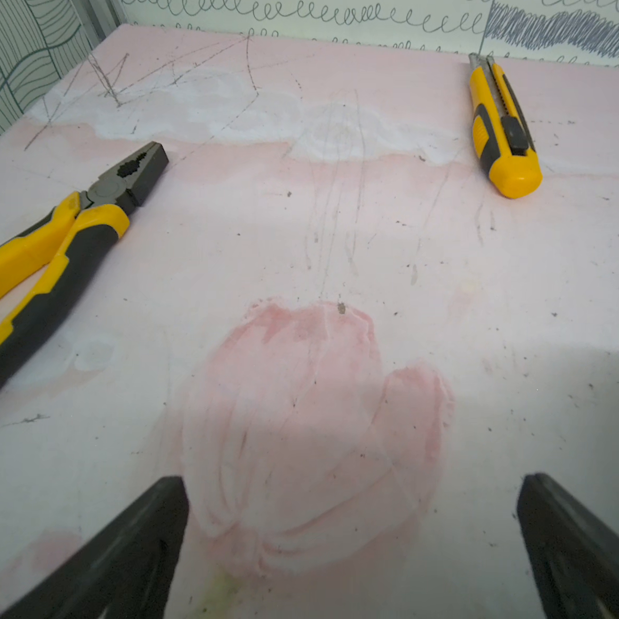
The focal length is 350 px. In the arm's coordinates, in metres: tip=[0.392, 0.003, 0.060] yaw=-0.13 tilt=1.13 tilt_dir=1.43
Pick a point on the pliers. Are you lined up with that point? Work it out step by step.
Pliers: at (51, 306)
Where the gripper would land if it went straight down: (353, 522)
Error right in the image ≈ -0.138 m
Error up in the image ≈ 0.080 m
Image right, in the arm's axes = (cos(yaw), sin(yaw)) = (cos(-0.13), sin(-0.13)) = (0.992, -0.130)
Image up, in the arm's axes = (-sin(yaw), cos(yaw)) = (0.130, 0.992)
Move = error right × image right + error up × image up = -0.138 × (0.992, -0.130) + 0.080 × (0.130, 0.992) = (-0.126, 0.097) m
Goal = tip + move = (0.392, 0.003) + (-0.126, 0.097) = (0.266, 0.100) m
Distance to move = √((-0.126)² + 0.097²) = 0.159 m
Lined up (within 0.02 m)? 0.159 ≥ 0.02, so no
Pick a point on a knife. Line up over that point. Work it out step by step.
Knife: at (505, 123)
Where the gripper would land if it went straight down: (353, 522)
Error right in the image ≈ 0.103 m
Error up in the image ≈ 0.211 m
Image right, in the arm's axes = (cos(yaw), sin(yaw)) = (cos(-0.13), sin(-0.13)) = (0.992, -0.130)
Image up, in the arm's axes = (-sin(yaw), cos(yaw)) = (0.130, 0.992)
Move = error right × image right + error up × image up = 0.103 × (0.992, -0.130) + 0.211 × (0.130, 0.992) = (0.130, 0.196) m
Goal = tip + move = (0.392, 0.003) + (0.130, 0.196) = (0.522, 0.199) m
Distance to move = √(0.130² + 0.196²) = 0.235 m
Lined up already (within 0.02 m)? 0.235 ≥ 0.02, so no
